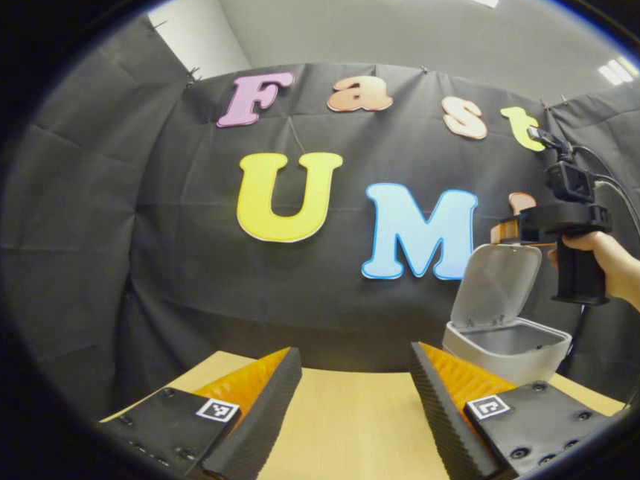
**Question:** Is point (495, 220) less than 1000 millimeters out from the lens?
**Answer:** Yes

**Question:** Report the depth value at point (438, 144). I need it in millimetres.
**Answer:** ~782 millimeters

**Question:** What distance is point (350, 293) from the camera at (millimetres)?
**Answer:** ~748 millimeters

